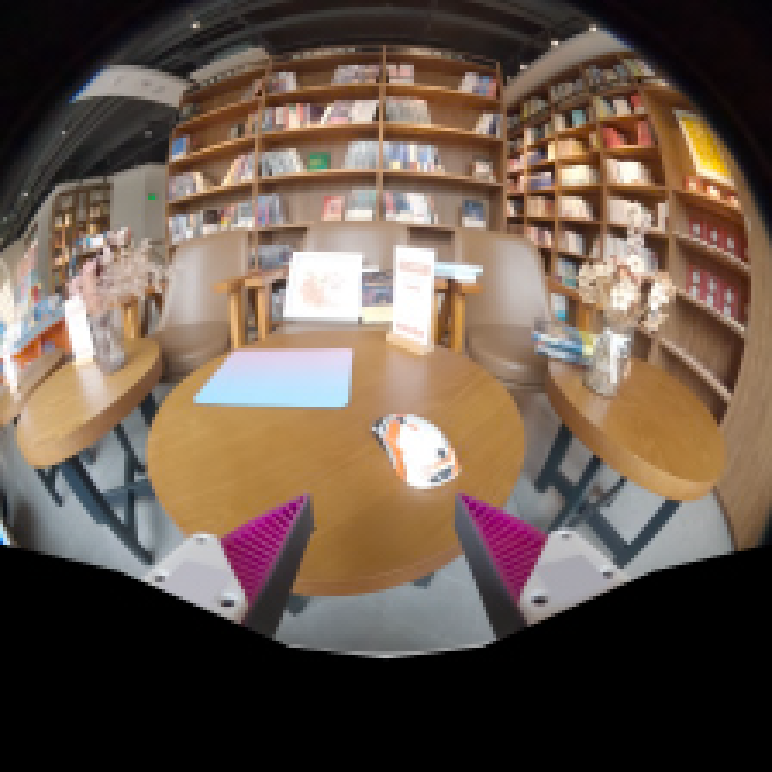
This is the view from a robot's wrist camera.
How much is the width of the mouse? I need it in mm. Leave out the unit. 66
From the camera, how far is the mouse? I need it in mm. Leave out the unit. 317
